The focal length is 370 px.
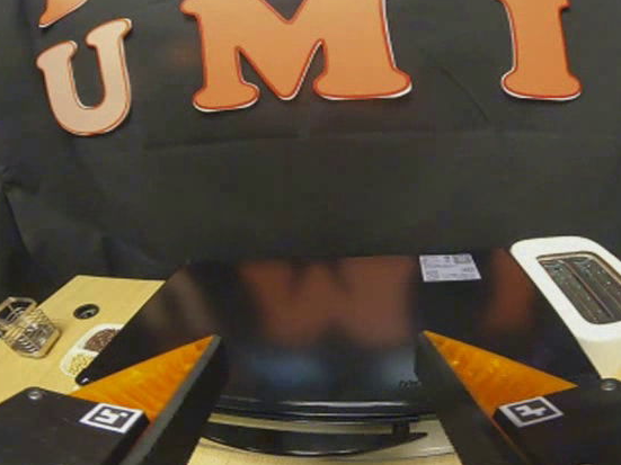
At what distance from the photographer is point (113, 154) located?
2.504ft

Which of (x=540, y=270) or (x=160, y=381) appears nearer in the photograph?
(x=160, y=381)

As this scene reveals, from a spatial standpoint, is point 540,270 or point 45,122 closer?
point 540,270

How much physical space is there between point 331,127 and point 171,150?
1.132 ft

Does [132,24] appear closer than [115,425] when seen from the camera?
No

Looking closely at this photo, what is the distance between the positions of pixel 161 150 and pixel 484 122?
653 millimetres

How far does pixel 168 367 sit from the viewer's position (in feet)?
0.396

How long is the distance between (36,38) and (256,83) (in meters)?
0.706

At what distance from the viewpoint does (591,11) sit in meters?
0.431

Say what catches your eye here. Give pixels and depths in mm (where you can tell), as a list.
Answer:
- small tray [90,348]
- white toaster [592,297]: 318 mm
- black toaster oven [321,331]

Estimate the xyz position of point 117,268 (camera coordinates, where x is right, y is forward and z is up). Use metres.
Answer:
(-0.537, 0.930, -0.120)

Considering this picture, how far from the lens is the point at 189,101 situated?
0.673m

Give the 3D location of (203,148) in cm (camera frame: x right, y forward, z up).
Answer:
(-21.9, 71.3, 19.6)

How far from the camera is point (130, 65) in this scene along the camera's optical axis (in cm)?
65.6

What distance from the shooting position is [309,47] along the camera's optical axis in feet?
1.912

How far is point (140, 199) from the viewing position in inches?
31.67

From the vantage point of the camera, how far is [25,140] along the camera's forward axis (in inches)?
31.64

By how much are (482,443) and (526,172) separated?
679mm
